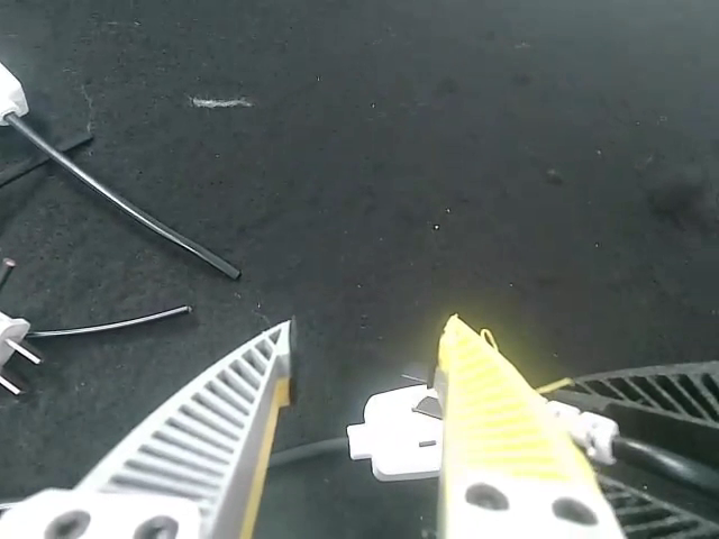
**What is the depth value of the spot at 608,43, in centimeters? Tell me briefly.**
Looking through the camera, the spot at 608,43 is about 37.7 cm away.

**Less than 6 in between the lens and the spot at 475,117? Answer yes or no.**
no

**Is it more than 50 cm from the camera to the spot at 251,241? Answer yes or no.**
no

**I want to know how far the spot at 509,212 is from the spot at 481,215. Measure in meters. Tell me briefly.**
The straight-line distance between the spot at 509,212 and the spot at 481,215 is 0.017 m.

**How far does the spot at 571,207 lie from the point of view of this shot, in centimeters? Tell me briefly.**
The distance between the lens and the spot at 571,207 is 27.8 cm.

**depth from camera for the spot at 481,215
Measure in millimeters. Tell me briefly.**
The spot at 481,215 sits 264 mm from the camera.

